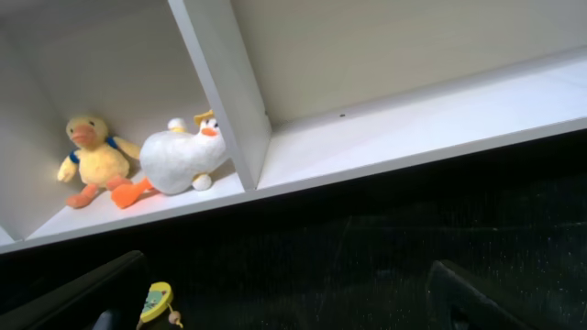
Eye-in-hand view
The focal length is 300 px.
Say someone nudges the yellow duck plush straight away from the middle of the picture. Would it slide right or left?
Left
Which direction, left or right, would the yellow duck plush travel in this view if relocated to the gripper's other side?
Right
